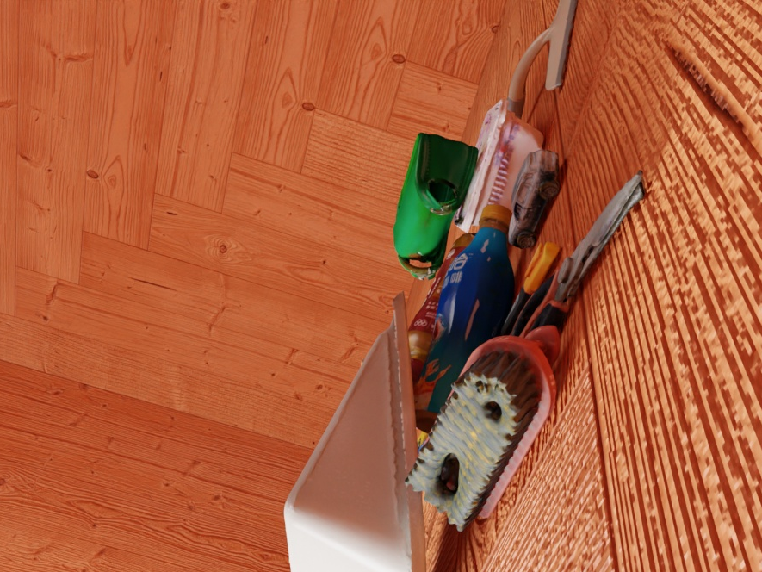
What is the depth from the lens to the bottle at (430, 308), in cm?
79.2
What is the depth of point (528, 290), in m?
0.610
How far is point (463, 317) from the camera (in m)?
0.663
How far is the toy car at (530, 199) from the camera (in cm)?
67.6
